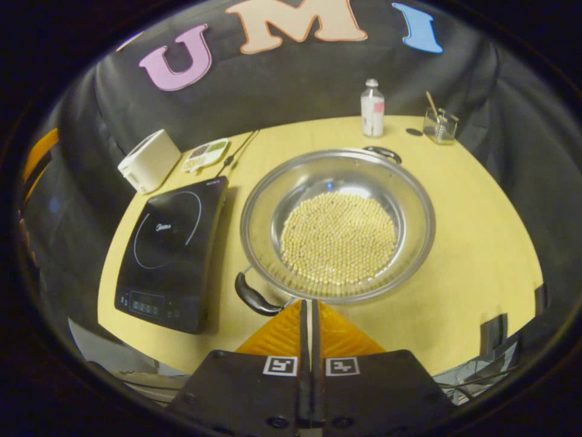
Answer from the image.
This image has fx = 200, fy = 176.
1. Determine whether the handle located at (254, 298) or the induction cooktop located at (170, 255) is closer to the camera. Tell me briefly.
Going with the handle.
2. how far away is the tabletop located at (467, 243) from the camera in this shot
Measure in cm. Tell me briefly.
About 23.4 centimetres from the camera.
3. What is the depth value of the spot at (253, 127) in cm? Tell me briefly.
The spot at (253, 127) sits about 61.5 centimetres away.
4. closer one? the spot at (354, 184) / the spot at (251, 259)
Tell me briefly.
The spot at (251, 259) is closer.
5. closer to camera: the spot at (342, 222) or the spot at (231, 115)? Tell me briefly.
The spot at (342, 222) is nearer.
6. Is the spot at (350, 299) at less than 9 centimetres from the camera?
no
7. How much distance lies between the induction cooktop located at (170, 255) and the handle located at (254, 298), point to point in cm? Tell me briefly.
Best guess: 18.7 centimetres.
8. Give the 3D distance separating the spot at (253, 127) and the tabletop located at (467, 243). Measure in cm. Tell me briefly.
About 71.8 centimetres apart.
